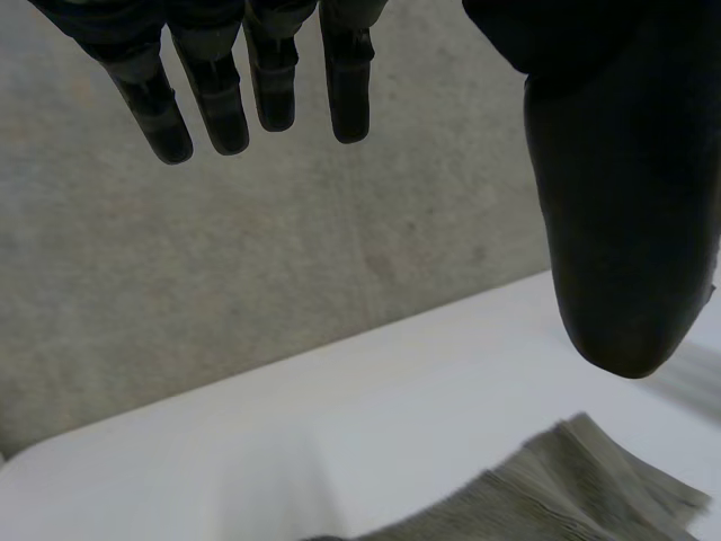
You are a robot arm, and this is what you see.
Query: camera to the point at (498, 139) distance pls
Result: 29.0 inches
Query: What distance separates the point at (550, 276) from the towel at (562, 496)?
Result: 19.6 inches
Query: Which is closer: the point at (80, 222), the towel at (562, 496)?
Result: The towel at (562, 496)
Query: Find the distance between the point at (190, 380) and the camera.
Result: 26.7 inches
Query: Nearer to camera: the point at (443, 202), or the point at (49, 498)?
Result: The point at (49, 498)
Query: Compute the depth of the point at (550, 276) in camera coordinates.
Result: 31.1 inches
